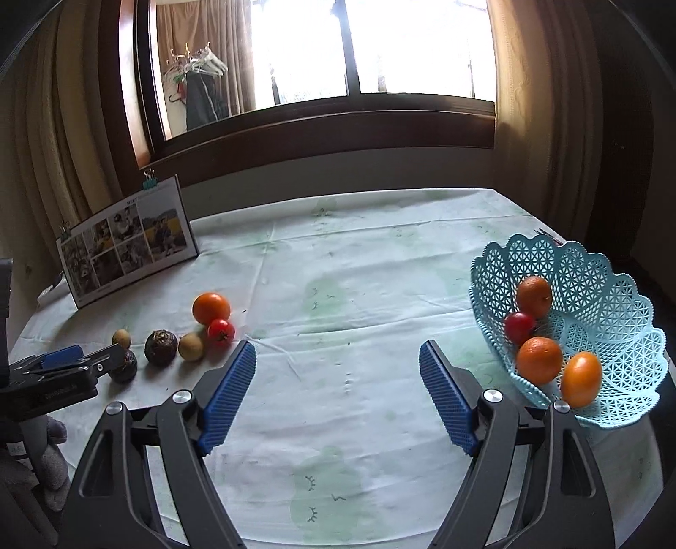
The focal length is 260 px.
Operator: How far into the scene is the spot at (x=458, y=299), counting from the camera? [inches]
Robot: 9.3
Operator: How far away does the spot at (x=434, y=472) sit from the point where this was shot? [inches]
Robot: 4.6
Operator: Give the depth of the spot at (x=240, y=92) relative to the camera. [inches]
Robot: 63.7
